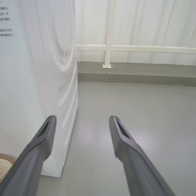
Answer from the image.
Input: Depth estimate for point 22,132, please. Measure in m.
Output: 0.294
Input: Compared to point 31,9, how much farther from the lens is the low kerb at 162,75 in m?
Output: 0.895
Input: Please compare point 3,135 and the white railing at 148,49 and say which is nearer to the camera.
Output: point 3,135
